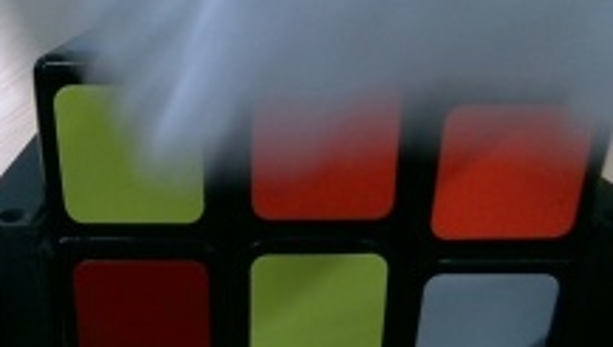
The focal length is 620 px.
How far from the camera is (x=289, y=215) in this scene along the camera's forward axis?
71 mm

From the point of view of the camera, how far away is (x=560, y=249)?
0.247ft

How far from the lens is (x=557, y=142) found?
0.231 feet

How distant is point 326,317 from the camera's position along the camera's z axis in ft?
0.25

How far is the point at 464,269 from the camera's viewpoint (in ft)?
0.24

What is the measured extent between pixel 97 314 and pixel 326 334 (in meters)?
0.03

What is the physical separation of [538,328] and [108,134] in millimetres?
56

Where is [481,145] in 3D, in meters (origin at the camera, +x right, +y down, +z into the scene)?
(0.019, -0.003, 0.070)

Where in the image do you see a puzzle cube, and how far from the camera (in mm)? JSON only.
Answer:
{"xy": [314, 289], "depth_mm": 74}

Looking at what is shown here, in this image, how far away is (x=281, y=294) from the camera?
0.07 metres

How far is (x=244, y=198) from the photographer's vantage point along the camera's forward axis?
2.76 inches

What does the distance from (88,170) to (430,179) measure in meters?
0.04

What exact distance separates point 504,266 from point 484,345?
10 millimetres

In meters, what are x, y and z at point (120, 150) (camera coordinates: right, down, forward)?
(-0.021, -0.003, 0.068)

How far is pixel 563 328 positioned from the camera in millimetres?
78
